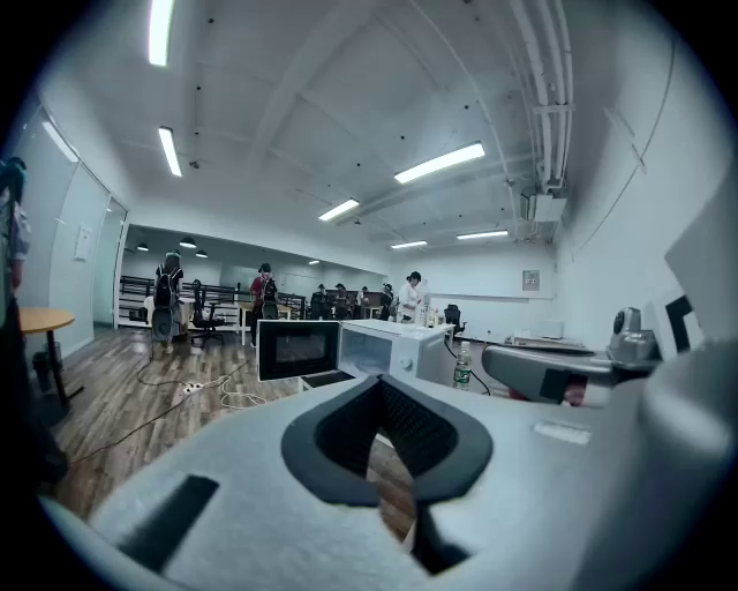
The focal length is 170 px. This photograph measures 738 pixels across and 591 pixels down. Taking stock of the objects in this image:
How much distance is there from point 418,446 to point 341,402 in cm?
4.5

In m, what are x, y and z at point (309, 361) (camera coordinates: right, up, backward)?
(-0.294, -0.314, -0.749)

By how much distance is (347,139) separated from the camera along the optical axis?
238.9 cm

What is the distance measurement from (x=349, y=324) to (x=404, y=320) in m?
2.327

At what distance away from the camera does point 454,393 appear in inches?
3.08

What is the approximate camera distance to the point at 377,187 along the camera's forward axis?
141.95 inches

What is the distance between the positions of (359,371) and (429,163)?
8.192ft

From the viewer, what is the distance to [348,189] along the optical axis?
379.7cm

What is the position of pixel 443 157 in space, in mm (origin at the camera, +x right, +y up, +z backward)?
(870, 1699, -1755)

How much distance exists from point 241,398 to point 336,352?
1588 mm

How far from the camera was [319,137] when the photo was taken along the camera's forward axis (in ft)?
7.737

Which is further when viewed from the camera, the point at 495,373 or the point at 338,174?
the point at 338,174

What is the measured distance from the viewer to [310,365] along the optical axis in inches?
29.69

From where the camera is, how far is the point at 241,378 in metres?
1.827

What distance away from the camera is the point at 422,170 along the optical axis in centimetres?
206.3

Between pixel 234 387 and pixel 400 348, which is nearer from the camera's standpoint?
pixel 400 348

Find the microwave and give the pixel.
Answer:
(386, 345)

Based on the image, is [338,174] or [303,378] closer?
[303,378]
